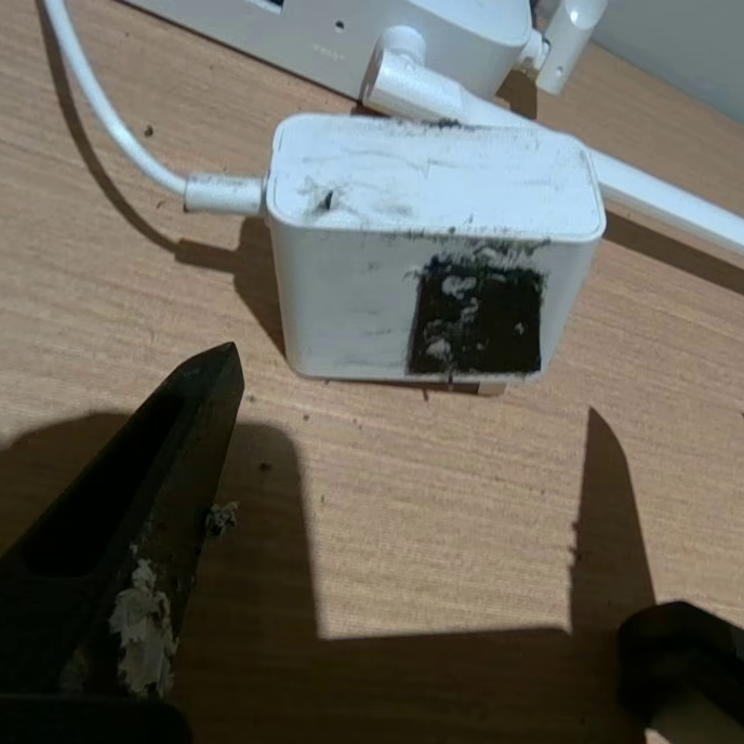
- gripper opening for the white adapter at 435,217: 5.3 centimetres
